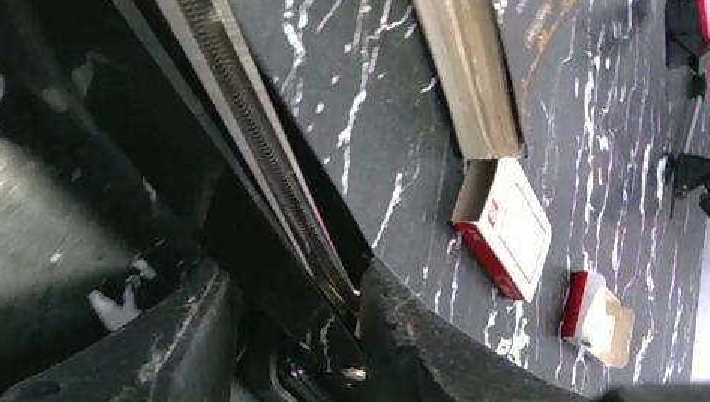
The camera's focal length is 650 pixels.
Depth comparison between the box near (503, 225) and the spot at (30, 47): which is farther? The box near (503, 225), by depth.
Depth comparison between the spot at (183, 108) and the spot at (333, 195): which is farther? The spot at (333, 195), by depth.
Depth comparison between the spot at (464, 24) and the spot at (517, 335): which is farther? The spot at (517, 335), by depth.
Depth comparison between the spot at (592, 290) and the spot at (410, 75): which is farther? The spot at (592, 290), by depth.
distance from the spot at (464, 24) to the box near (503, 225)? Roughly 84 mm.
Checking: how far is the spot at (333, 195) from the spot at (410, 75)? Somewhere around 93 mm.
